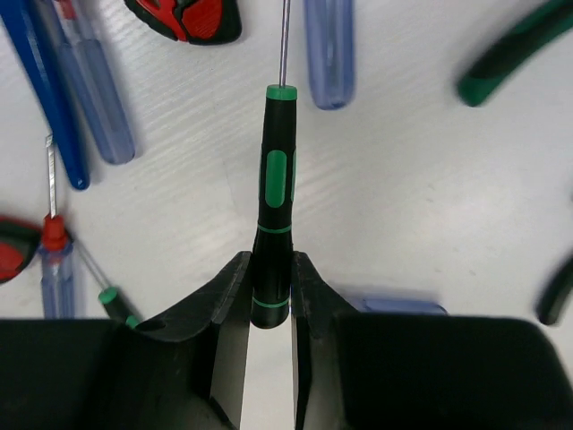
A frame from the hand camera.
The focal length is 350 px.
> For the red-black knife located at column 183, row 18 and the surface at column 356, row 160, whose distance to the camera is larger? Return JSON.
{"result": "surface at column 356, row 160"}
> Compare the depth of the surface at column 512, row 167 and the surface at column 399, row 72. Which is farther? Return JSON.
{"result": "surface at column 512, row 167"}
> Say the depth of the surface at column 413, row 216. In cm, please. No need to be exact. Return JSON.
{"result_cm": 20}
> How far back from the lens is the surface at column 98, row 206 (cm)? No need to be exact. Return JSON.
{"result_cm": 18}
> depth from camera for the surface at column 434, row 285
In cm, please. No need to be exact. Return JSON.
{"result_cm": 23}
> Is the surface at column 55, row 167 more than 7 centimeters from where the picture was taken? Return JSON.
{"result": true}
